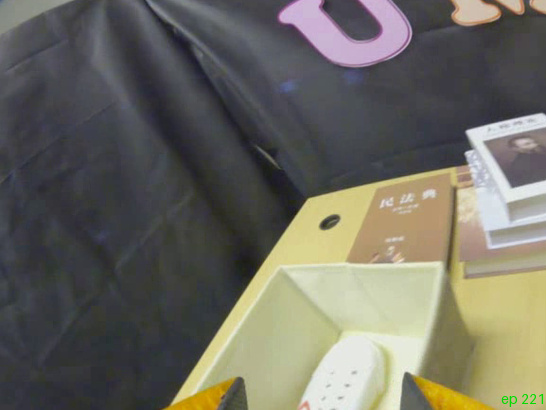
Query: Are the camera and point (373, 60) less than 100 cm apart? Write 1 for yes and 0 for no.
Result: 1
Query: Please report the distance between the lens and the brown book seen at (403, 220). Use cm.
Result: 49.8
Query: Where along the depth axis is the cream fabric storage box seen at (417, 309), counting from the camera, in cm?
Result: 26.1
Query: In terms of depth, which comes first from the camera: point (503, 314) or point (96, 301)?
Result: point (503, 314)
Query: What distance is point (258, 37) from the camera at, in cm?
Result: 80.3
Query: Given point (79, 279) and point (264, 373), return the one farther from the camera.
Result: point (79, 279)
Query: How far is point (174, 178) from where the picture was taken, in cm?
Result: 86.1
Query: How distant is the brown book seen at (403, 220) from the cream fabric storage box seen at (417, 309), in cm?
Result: 26.6
